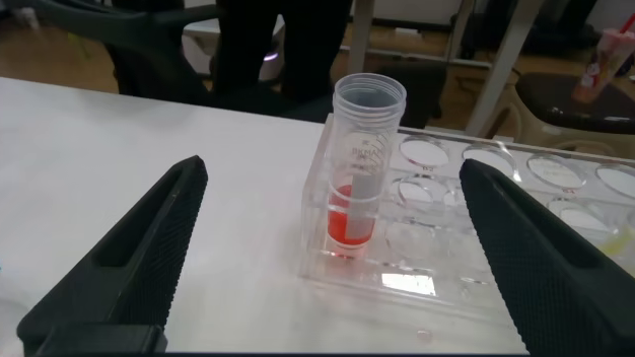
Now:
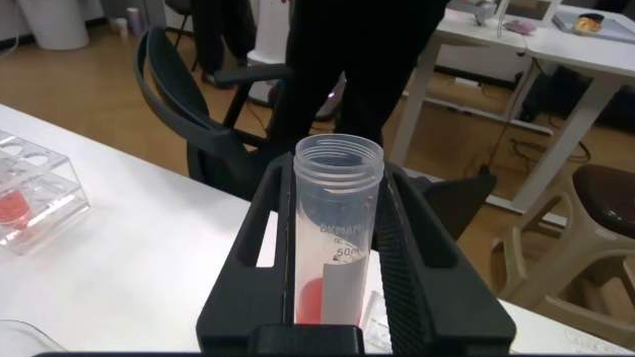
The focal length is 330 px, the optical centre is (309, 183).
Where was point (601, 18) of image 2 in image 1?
out of view
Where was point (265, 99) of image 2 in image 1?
[206, 71]
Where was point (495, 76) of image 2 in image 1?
[432, 22]
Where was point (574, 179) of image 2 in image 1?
[517, 89]
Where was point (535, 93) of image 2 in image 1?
[471, 31]
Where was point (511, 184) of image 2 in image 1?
[461, 117]
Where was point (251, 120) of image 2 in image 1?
hidden
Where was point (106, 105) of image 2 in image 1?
hidden
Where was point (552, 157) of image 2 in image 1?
[495, 79]
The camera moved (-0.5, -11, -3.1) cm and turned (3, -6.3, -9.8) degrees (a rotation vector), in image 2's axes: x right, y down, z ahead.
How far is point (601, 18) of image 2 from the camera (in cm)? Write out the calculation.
Match in image 1: out of view, so can't triangulate
Depth ≈ 135.8 cm
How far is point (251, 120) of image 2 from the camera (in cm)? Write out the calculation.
Match in image 1: hidden, so can't triangulate
Depth ≈ 193.7 cm
